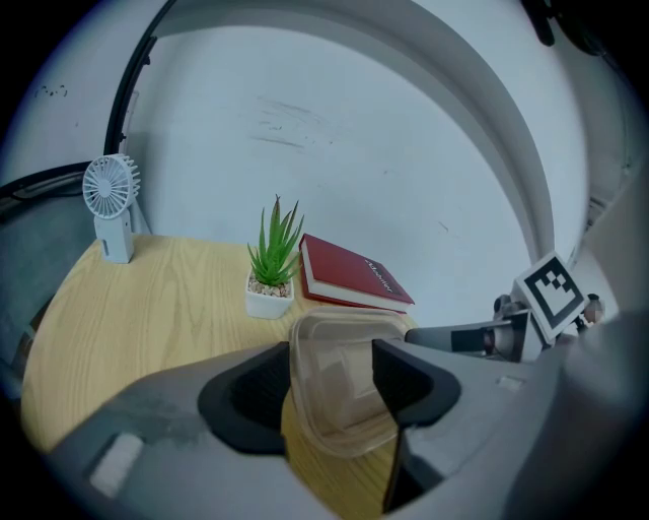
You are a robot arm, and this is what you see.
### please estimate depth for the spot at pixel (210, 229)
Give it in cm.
41.4 cm

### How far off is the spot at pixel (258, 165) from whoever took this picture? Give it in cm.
35.2 cm

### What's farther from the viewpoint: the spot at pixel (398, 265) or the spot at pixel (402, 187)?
the spot at pixel (398, 265)

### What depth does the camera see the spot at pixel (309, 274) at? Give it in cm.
22.9 cm

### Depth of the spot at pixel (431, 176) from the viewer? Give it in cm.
39.5 cm

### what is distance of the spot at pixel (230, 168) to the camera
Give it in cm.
34.4 cm

